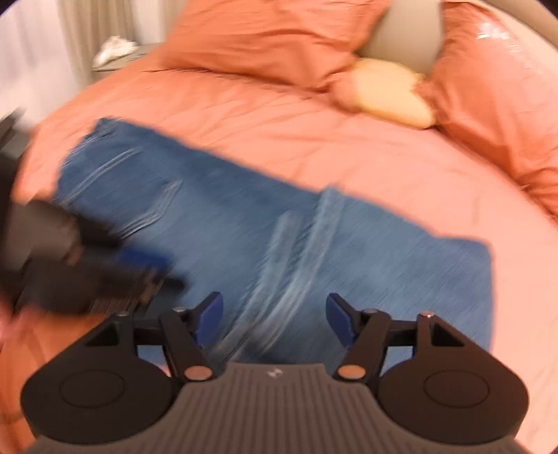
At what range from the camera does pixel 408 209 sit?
32.2 cm

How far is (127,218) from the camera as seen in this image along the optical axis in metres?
0.278

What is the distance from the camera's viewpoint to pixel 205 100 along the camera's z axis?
49.9 centimetres

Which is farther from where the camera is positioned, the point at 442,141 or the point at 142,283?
the point at 442,141

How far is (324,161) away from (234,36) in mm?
426

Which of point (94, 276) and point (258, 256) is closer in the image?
point (94, 276)

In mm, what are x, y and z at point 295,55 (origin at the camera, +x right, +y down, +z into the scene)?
(34, -382, 457)

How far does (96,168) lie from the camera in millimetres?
315

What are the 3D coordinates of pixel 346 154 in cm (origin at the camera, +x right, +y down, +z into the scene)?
(10.4, -12.5, 38.4)

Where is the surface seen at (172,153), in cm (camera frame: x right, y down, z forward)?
(-15.8, -11.9, 34.2)

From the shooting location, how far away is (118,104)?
510mm

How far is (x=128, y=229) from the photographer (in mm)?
265

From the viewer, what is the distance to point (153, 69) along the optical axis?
0.644m

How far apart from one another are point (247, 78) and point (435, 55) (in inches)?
19.41

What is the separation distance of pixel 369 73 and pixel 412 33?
0.688ft

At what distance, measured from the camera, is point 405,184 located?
350 millimetres

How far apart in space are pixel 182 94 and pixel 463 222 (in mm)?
630

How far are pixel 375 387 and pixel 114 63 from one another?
1.539 metres

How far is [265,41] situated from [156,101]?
0.950ft

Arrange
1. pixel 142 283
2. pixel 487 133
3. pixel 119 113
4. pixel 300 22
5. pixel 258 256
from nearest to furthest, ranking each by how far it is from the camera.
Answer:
pixel 142 283, pixel 258 256, pixel 487 133, pixel 300 22, pixel 119 113

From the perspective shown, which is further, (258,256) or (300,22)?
(300,22)

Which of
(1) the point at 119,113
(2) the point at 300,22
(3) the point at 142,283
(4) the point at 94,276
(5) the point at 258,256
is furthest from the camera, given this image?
(1) the point at 119,113

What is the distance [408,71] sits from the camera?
49.1cm
